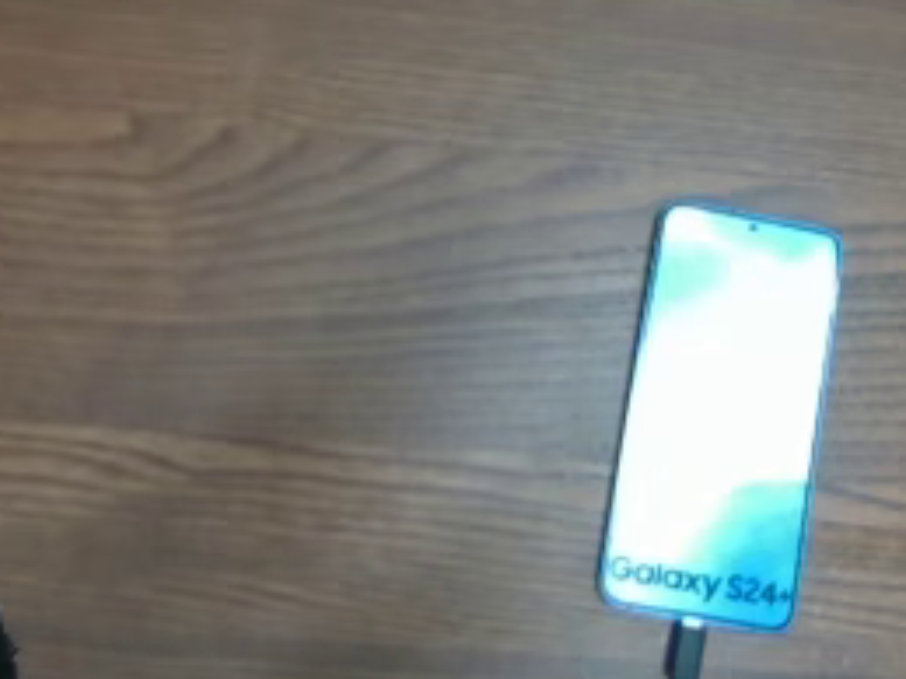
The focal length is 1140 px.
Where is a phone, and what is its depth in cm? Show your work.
Location: (708, 533)
Edge pixels: (692, 617), (761, 217)
Size in pixels = sqrt((761 - 692)^2 + (617 - 217)^2) = 406 px
Real size ≈ 15.7 cm
Depth = focal length * real size / size in pixels = 1140 * 15.7 / 406 = 44.1 cm
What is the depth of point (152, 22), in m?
0.456
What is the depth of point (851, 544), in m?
0.446
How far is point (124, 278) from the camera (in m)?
0.436
